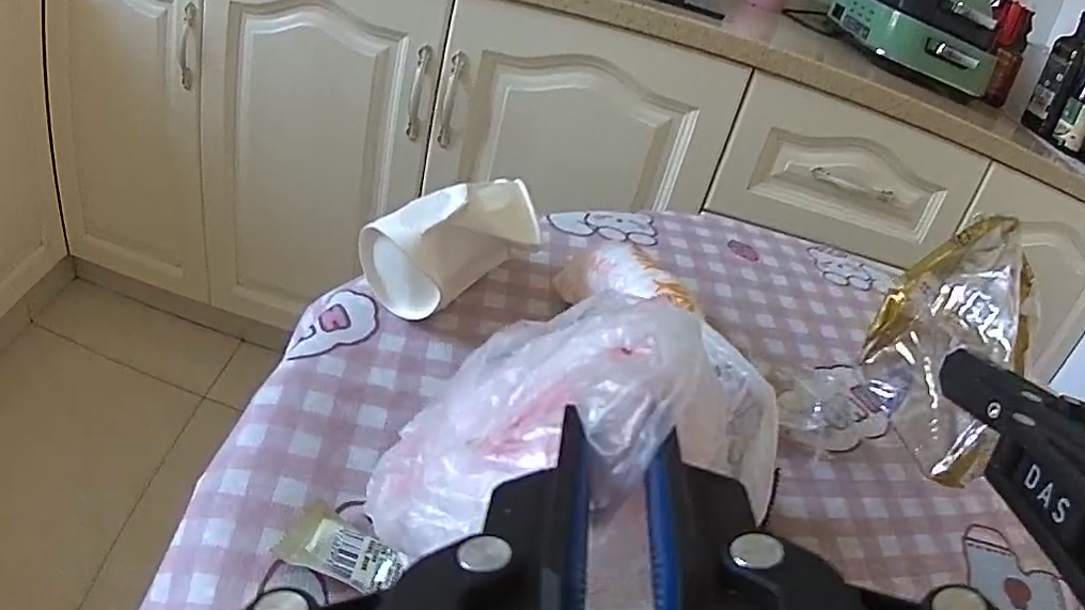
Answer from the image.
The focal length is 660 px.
(1) Looking at the picture, is the crumpled white paper bag at pixel (444,246) down or up from the small silver wrapper at pixel (337,550)? Just say which.
Solution: Up
(2) In the robot's view, is the crumpled white paper bag at pixel (444,246) wider than 0.08 meters?
Solution: No
(3) Does the crumpled white paper bag at pixel (444,246) have to move farther from or closer to the camera to get to the small silver wrapper at pixel (337,550)?
Solution: Closer
